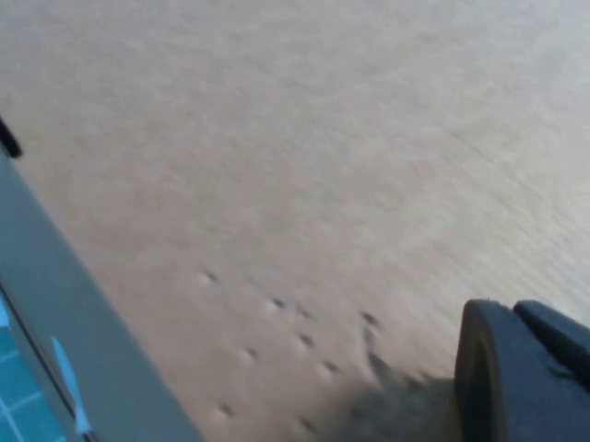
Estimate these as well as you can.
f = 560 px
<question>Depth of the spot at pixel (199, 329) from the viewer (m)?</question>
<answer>Approximately 0.123 m.</answer>
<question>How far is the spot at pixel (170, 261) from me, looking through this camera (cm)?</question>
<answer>The depth is 13.3 cm.</answer>
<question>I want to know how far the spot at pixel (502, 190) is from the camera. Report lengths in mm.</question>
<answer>It's about 165 mm away.</answer>
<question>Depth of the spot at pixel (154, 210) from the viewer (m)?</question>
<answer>Its depth is about 0.142 m.</answer>
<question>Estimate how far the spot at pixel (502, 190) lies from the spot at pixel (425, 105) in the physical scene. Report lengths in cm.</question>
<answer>Best guess: 4.0 cm.</answer>
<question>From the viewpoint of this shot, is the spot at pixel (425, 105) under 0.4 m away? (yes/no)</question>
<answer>Yes</answer>
